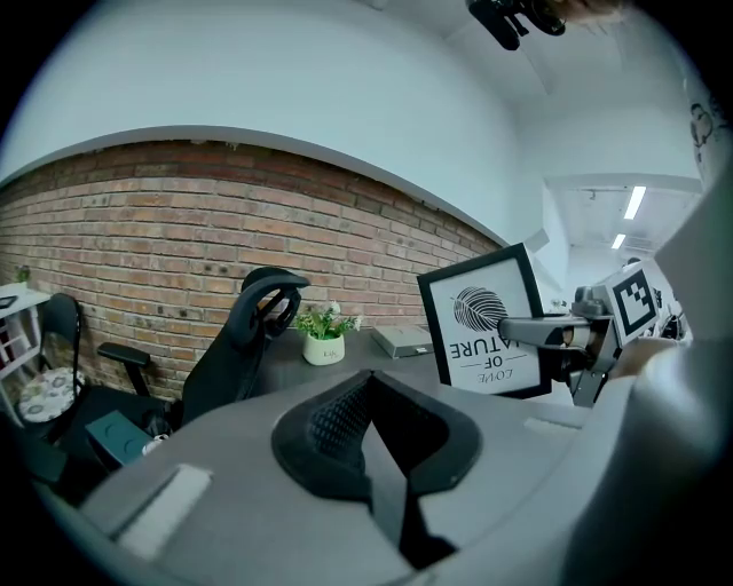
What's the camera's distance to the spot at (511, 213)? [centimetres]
Approx. 105.8 centimetres

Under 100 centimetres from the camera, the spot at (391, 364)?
Yes

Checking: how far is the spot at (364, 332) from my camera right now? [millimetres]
Approx. 755 millimetres

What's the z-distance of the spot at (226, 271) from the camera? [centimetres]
Approx. 50.8 centimetres

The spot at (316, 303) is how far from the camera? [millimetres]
Approx. 683 millimetres

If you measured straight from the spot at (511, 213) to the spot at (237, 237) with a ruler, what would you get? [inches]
Approx. 67.4 inches

